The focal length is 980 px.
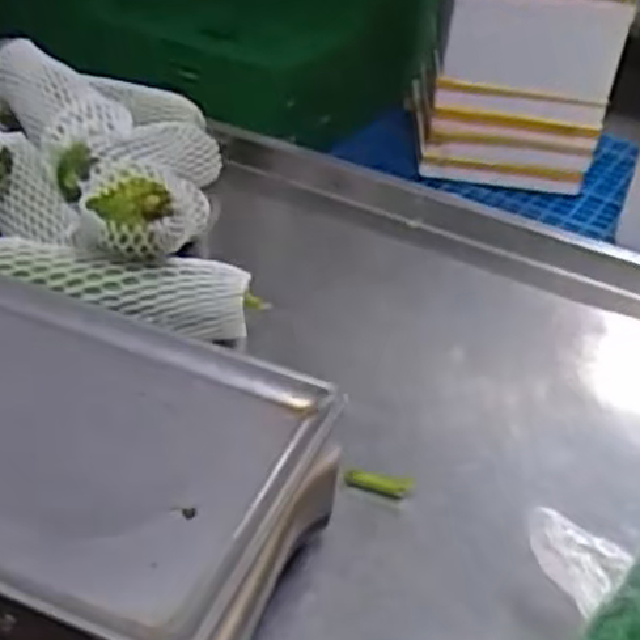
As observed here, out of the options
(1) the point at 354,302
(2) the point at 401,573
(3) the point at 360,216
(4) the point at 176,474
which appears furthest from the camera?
(3) the point at 360,216

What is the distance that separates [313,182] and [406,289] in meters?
0.24

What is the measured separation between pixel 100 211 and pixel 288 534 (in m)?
0.33

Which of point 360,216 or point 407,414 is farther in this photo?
point 360,216

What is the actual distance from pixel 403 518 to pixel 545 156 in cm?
188.9

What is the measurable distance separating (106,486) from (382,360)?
360 mm

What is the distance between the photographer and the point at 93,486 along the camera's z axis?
56.5cm

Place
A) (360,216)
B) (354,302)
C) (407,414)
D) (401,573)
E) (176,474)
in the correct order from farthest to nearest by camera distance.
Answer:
1. (360,216)
2. (354,302)
3. (407,414)
4. (401,573)
5. (176,474)

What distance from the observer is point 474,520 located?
0.75m

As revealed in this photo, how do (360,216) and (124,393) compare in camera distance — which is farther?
(360,216)

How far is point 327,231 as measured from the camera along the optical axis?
1059 millimetres

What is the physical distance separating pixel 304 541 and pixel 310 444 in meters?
0.09

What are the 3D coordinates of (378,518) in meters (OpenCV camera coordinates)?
(0.042, 0.146, 0.737)

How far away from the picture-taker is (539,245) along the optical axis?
105.6cm

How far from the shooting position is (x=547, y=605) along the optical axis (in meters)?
0.68

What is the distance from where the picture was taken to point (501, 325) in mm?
932

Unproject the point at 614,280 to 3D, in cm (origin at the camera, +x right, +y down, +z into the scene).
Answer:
(29.8, -4.1, 102.2)

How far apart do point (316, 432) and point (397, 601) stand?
0.13m

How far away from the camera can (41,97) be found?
1.03 m

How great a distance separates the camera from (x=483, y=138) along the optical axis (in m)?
2.48

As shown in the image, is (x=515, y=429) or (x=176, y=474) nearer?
(x=176, y=474)

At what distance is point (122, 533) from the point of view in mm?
541

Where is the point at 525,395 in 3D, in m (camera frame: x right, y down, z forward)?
(0.175, 0.064, 0.862)
